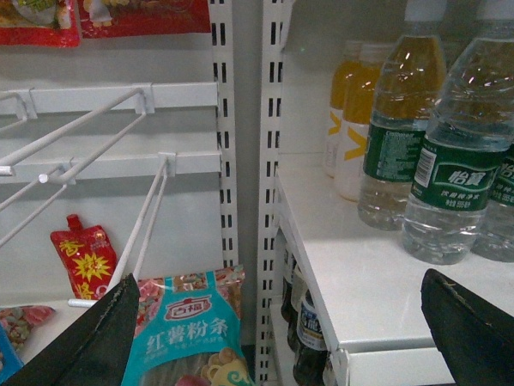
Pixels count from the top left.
| the teal snack bag @ (192, 343) offset left or right (millimetres; use signs: + is right) | -86 |
| the teal snack bag @ (192, 343) distance along gripper axis (millimetres) | 255 |
| Fingers up or down in cam image for the teal snack bag @ (192, 343) | down |
